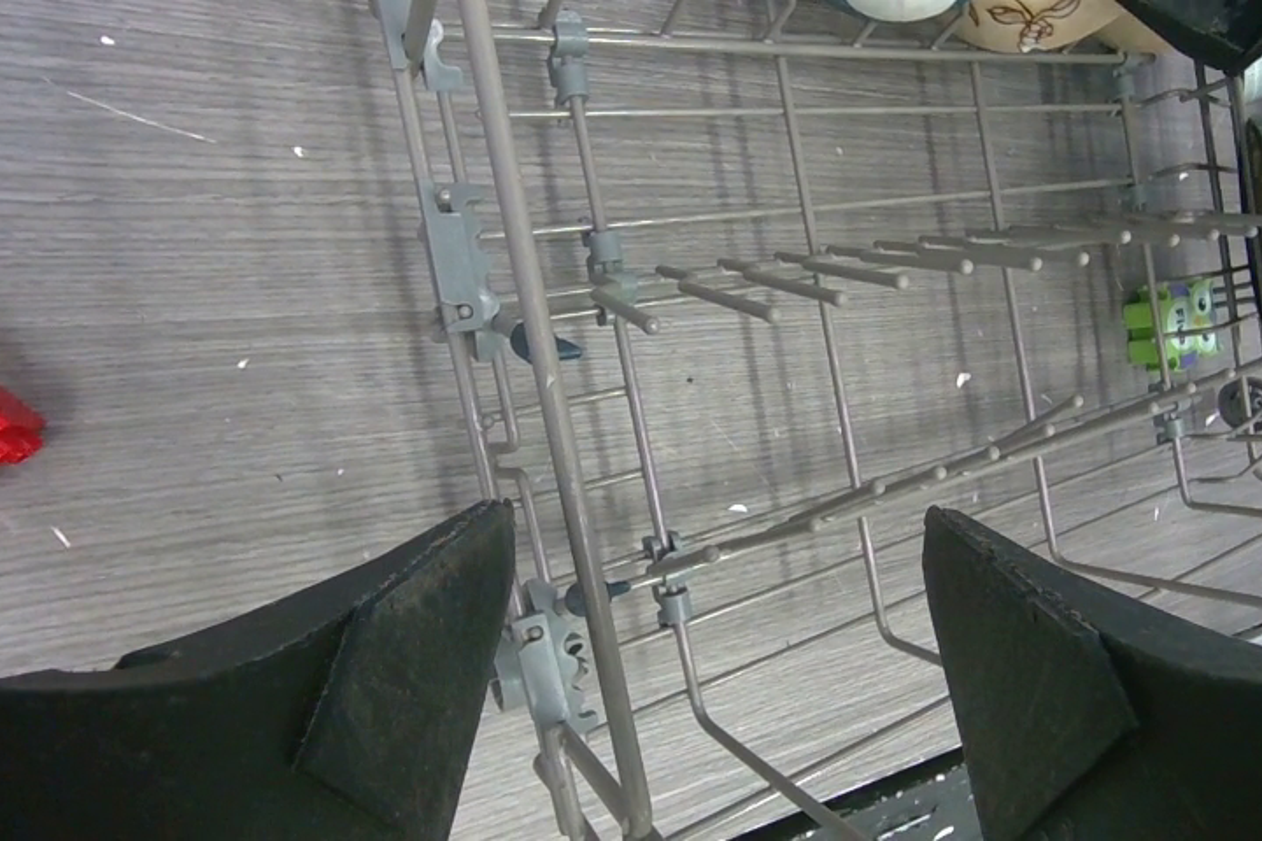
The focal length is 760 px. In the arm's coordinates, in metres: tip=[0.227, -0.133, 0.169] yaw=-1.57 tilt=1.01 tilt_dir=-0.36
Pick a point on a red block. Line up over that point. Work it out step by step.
Red block: at (14, 424)
Spot straight below the gripper: (519, 489)
Offset right in the picture ~ -0.139 m
Offset up in the picture ~ 0.020 m
Picture right, in the arm's axes = (cos(yaw), sin(yaw)) = (cos(-1.57), sin(-1.57)) = (0.001, -1.000)
Picture up, in the arm's axes = (-sin(yaw), cos(yaw)) = (1.000, 0.001)
Move = offset right * picture right + offset up * picture up = -0.139 * (0.001, -1.000) + 0.020 * (1.000, 0.001) = (0.020, 0.139) m
Goal = tip + move = (0.227, -0.133) + (0.020, 0.139) = (0.247, 0.006) m
Distance to move = sqrt(0.020**2 + 0.139**2) = 0.140 m
Lined up already (within 0.02 m)? 0.140 >= 0.02, so no
